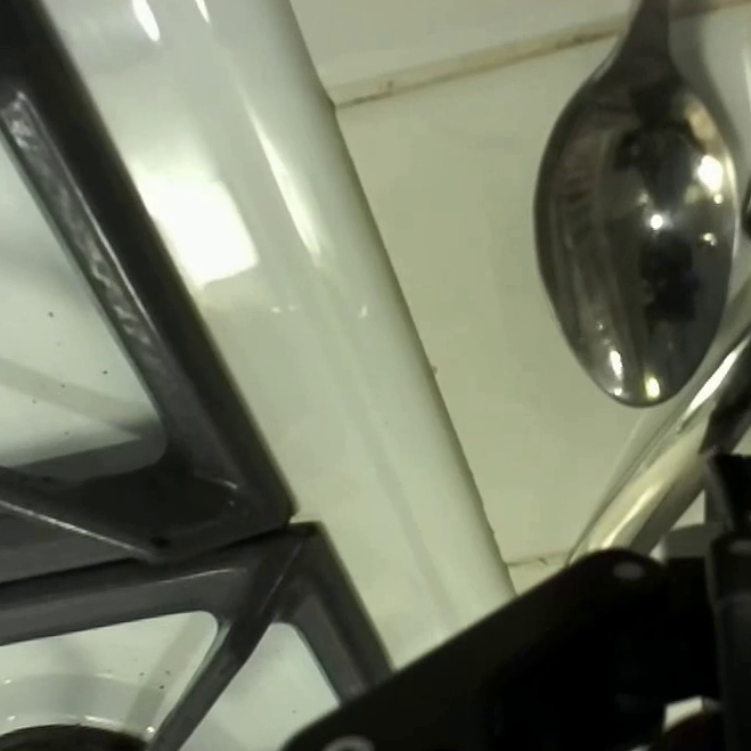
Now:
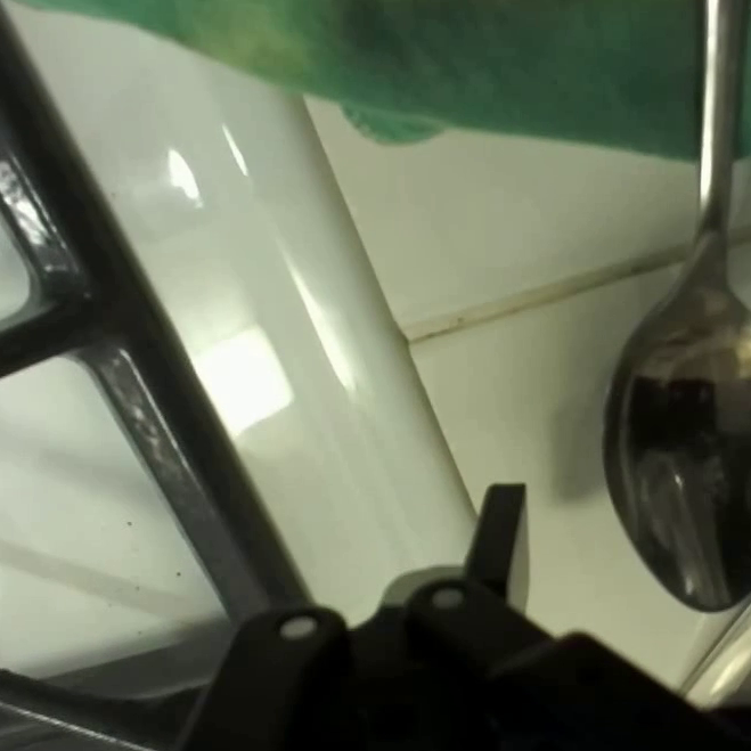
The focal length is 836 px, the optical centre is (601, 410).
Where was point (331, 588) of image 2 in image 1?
[257, 380]
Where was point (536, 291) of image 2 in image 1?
[470, 56]
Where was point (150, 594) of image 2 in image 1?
[77, 392]
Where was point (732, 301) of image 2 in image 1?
[673, 72]
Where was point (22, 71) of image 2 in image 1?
out of view
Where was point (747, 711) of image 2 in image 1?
on the gripper
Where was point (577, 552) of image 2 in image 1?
[508, 350]
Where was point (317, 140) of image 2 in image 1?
out of view
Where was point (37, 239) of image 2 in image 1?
out of view
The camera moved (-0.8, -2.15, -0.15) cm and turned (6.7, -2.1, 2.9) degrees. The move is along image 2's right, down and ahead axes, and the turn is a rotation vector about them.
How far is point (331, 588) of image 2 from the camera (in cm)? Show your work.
Match in image 1: (257, 380)
Lens distortion: small
With the camera's turn undone = (257, 380) rotated by (-6.7, 2.1, -2.9) degrees = (292, 494)
Shift in y = 494 - 588 = -94 px
Pixels from centre = 494 - 410 = 84 px
Depth = (focal length × move down - pixels from centre × move ahead) / shift = (836 × (-2.15) - 84 × (-0.15)) / (-94) = (-1797.4 - (-12.6)) / (-94) = -1784.8 / (-94) = 19.0 cm
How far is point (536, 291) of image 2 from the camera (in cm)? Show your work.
Match in image 1: (470, 56)
Lens distortion: small
With the camera's turn undone = (470, 56) rotated by (-6.7, 2.1, -2.9) degrees = (491, 174)
Shift in y = 174 - 291 = -117 px
Pixels from centre = 174 - 410 = -236 px
Depth = (focal length × move down - pixels from centre × move ahead) / shift = (836 × (-2.15) - (-236) × (-0.15)) / (-117) = (-1797.4 - 35.4) / (-117) = -1832.8 / (-117) = 15.7 cm
